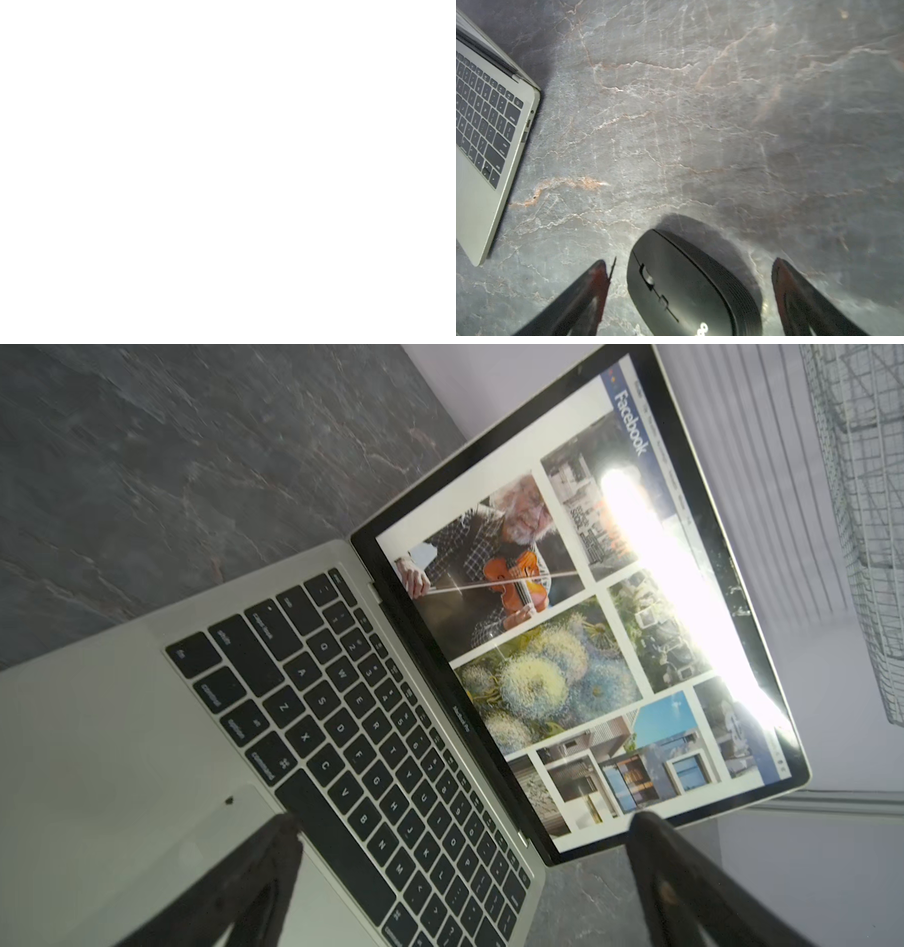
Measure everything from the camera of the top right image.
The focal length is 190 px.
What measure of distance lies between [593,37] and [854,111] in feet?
0.712

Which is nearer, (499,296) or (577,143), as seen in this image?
(577,143)

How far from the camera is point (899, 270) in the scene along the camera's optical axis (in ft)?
0.314

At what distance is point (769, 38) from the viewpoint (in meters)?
0.121

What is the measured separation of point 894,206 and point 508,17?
403 mm

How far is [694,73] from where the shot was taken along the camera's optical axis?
14.3cm

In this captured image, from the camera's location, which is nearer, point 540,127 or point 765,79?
point 765,79

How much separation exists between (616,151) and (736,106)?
106mm

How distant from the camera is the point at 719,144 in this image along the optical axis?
134mm

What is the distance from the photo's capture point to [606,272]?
0.097m

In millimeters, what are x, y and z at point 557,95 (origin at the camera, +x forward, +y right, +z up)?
(204, -126, 70)

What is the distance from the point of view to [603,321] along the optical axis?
0.576ft

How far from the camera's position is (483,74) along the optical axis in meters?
0.252

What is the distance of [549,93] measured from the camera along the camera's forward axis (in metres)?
0.209

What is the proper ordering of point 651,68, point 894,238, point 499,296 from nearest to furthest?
point 894,238 → point 651,68 → point 499,296

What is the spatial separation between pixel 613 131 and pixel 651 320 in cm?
13.7

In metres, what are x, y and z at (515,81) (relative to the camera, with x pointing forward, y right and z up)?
(0.223, -0.184, 0.091)

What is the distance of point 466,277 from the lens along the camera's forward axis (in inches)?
10.72

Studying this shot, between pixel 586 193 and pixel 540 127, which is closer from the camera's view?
pixel 586 193

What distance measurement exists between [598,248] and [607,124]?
10.5 centimetres

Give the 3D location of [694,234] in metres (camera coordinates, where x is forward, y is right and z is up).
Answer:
(0.142, 0.011, -0.045)

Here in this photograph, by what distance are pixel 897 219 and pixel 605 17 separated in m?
0.255

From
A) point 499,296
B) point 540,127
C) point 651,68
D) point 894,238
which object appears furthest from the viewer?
point 499,296
